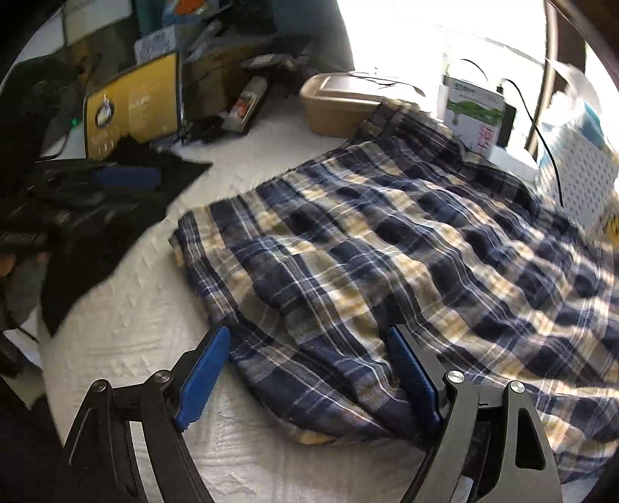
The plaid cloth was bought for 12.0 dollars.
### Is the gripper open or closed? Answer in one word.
Open

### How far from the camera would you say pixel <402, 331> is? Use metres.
0.098 m

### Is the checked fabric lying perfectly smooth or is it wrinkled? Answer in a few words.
Wrinkled, with loose folds

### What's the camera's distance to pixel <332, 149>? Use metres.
0.229 m

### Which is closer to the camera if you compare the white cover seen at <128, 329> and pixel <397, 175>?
The white cover seen at <128, 329>

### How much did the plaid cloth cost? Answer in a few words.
12.0 dollars

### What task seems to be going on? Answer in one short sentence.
The gripper seems to be handling or folding a plaid cloth.

